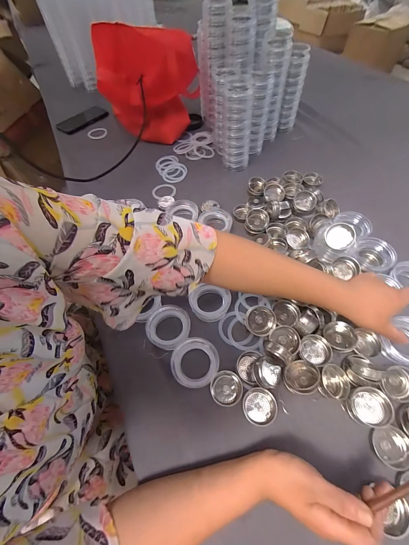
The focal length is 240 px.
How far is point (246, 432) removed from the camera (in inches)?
12.72

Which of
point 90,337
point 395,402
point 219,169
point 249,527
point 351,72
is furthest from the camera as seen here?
point 351,72

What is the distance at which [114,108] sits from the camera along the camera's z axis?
0.622m

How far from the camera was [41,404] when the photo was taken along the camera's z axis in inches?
10.38

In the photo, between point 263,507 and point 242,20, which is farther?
point 242,20

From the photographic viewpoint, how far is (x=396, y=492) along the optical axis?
215mm

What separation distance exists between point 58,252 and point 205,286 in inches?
9.95

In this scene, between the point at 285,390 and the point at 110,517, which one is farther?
the point at 285,390

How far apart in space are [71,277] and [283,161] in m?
0.677

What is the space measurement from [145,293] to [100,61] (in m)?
0.735

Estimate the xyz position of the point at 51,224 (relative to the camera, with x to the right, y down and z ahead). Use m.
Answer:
(-0.125, -0.039, 0.195)

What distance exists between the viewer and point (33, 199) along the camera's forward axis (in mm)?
192

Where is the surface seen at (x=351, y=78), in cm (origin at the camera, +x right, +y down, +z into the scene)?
(62.0, -82.2, 101.2)

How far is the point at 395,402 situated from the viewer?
0.330 metres

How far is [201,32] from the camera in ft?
2.086

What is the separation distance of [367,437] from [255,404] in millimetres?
145

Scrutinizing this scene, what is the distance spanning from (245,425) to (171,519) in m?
0.132

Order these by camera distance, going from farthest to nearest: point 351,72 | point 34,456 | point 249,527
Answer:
point 351,72 → point 249,527 → point 34,456

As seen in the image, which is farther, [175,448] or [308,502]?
[175,448]

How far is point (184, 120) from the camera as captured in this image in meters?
0.715

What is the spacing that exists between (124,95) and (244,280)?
60.4 cm

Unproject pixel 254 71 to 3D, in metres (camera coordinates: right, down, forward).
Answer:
(0.113, -0.457, 0.543)

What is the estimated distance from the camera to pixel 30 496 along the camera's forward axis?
23.5cm
